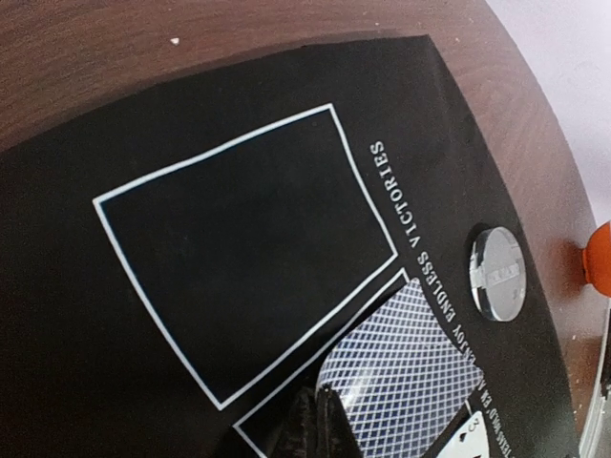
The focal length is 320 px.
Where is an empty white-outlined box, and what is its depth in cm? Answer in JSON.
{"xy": [243, 248], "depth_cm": 9.9}
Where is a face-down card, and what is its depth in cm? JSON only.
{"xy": [410, 368], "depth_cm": 12.4}
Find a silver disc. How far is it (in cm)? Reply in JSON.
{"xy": [496, 272], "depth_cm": 17.4}
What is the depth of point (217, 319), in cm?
9.1
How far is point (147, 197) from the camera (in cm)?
8.4
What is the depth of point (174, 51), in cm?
10.6
